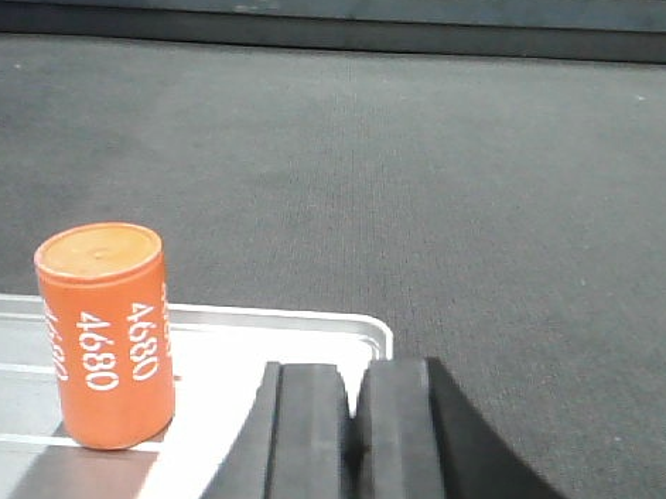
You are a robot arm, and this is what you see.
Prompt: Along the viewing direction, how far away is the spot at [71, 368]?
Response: around 27.5 cm

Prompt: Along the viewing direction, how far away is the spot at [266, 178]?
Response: around 54.7 cm

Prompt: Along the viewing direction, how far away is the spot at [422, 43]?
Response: around 91.3 cm

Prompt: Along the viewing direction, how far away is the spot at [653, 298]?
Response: around 40.8 cm

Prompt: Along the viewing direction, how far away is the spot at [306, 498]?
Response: around 8.2 cm

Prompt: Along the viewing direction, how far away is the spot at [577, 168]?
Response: around 58.4 cm

